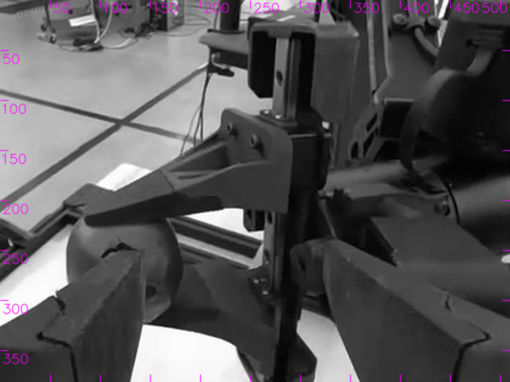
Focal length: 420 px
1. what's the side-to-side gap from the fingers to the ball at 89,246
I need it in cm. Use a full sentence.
The left-right offset of the ball at 89,246 with respect to the end effector is 4.9 cm to the left.
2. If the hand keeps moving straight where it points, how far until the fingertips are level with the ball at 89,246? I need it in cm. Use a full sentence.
The approach-axis offset between the TCP and the ball at 89,246 is 4.0 cm.
